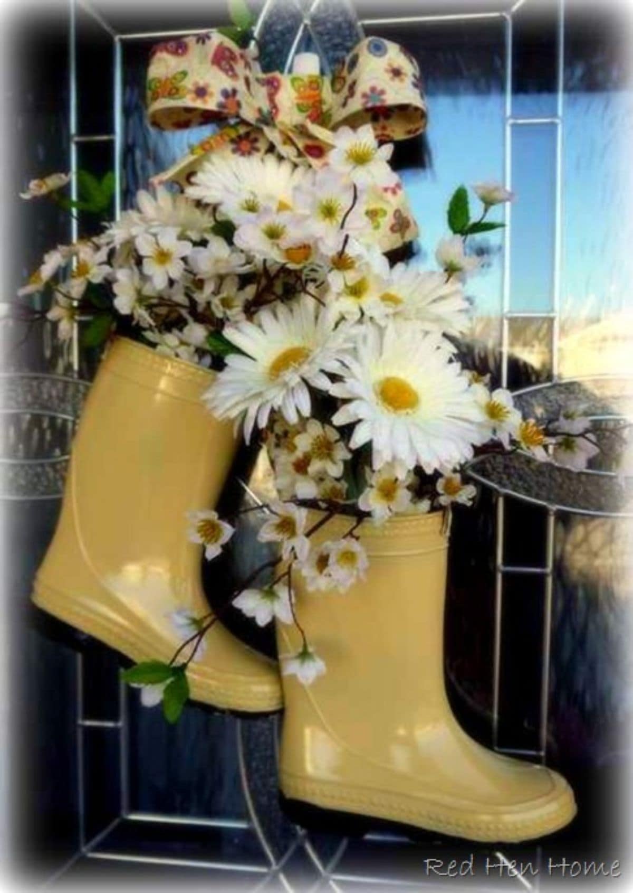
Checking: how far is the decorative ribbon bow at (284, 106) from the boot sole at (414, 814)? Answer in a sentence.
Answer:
A string stretched from the decorative ribbon bow at (284, 106) to the boot sole at (414, 814) would measure 20.5 inches.
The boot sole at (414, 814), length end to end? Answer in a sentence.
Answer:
The real-world length of the boot sole at (414, 814) comes to approximately 7.7 inches.
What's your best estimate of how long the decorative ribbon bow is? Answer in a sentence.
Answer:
Based on the photo, the length of the decorative ribbon bow is estimated at 8.1 inches.
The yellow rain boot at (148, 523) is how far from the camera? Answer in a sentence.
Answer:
The range from the camera to the yellow rain boot at (148, 523) is 39.9 inches.
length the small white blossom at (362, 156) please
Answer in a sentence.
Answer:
The span of the small white blossom at (362, 156) along its longest direction is 2.0 inches.
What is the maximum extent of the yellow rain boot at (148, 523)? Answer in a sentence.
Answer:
At its longest, the yellow rain boot at (148, 523) measures roughly 10.1 inches.
